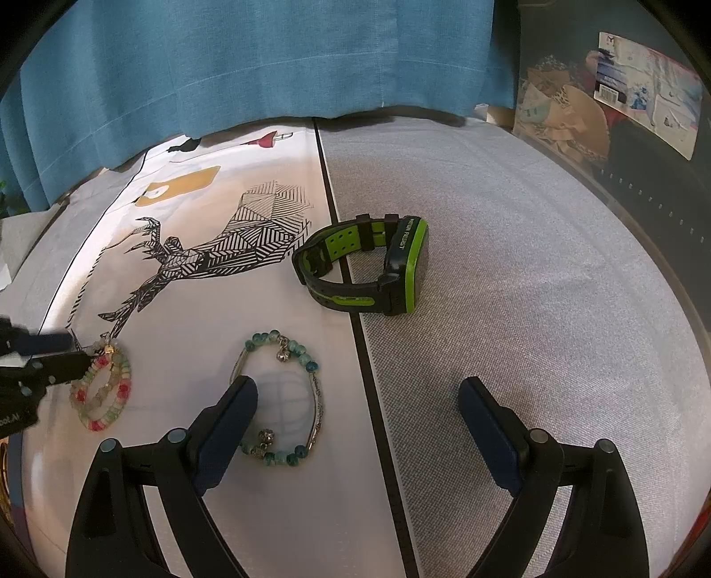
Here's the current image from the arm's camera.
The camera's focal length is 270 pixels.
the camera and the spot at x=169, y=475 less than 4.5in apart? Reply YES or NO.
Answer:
YES
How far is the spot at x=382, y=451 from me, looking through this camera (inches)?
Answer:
4.0in
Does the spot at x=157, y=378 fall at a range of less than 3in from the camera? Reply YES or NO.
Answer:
NO
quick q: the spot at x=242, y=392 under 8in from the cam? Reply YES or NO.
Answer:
YES
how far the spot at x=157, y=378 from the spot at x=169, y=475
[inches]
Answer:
3.6in
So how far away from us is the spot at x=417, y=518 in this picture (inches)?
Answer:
3.3in
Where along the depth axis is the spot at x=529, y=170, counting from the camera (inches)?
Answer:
10.7in
